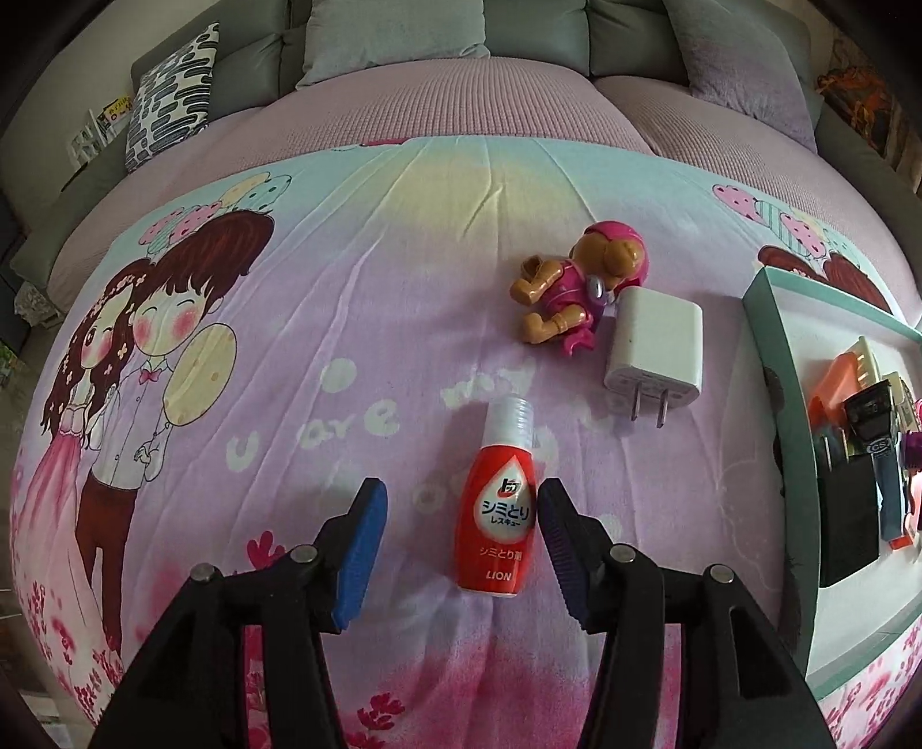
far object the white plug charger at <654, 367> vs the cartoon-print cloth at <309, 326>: The cartoon-print cloth.
